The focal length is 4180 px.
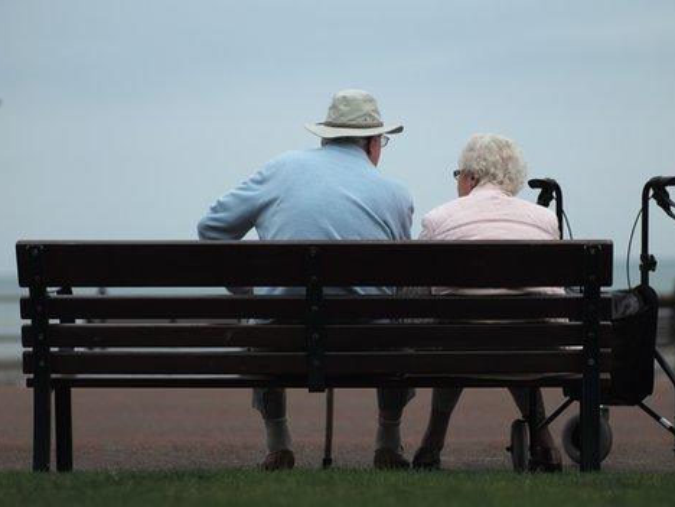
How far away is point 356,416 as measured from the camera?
107ft

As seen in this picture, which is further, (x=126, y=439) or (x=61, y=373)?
(x=126, y=439)

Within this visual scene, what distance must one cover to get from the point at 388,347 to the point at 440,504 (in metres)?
3.12

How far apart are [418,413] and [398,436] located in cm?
1438

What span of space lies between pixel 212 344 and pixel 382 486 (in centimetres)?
184

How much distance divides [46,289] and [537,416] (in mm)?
2561

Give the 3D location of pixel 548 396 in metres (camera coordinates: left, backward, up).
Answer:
(-1.95, -38.55, -1.32)

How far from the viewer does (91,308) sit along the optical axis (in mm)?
17322

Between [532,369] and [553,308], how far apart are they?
0.87 ft

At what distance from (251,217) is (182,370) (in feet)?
5.31

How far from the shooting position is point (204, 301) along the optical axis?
666 inches

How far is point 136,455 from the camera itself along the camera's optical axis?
23.7 meters

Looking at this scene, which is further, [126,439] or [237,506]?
[126,439]

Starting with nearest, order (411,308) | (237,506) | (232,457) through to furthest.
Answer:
1. (237,506)
2. (411,308)
3. (232,457)

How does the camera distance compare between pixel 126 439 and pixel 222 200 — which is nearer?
pixel 222 200

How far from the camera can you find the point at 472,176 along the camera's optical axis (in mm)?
19058

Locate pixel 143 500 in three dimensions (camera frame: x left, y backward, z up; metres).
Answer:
(0.67, -14.51, -0.86)

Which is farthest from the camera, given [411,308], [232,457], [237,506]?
[232,457]

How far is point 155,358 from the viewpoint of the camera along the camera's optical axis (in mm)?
17210

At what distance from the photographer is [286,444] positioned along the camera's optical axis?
736 inches

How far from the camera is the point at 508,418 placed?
3154 cm

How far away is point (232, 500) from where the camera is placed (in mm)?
14410

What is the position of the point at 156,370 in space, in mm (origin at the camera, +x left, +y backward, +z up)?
(743, -17163, -479)
